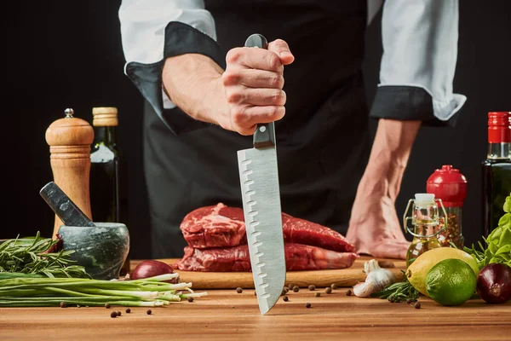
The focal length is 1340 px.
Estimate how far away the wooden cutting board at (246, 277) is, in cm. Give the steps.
Edge pixels: (131, 269), (405, 264)
Actual span ≈ 34.1 cm
Span in pixels = √((405 − 131)² + (269 − 264)²) = 274 px
Depth = focal length × actual span / span in pixels = 1340 × 34.1 / 274 = 166.8 cm
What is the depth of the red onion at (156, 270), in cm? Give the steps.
Edge pixels: (130, 273), (178, 277)
Actual span ≈ 5.9 cm
Span in pixels = √((178 − 130)² + (277 − 273)²) = 48 px
Depth = focal length × actual span / span in pixels = 1340 × 5.9 / 48 = 164.7 cm
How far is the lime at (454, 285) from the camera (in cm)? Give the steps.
Edge pixels: (425, 282), (476, 282)
Actual span ≈ 5.7 cm
Span in pixels = 476 − 425 = 51 px
Depth = focal length × actual span / span in pixels = 1340 × 5.7 / 51 = 149.8 cm
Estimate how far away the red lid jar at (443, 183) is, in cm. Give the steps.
Edge pixels: (446, 165), (446, 207)
Actual span ≈ 5.4 cm
Span in pixels = 207 − 165 = 42 px
Depth = focal length × actual span / span in pixels = 1340 × 5.4 / 42 = 172.3 cm
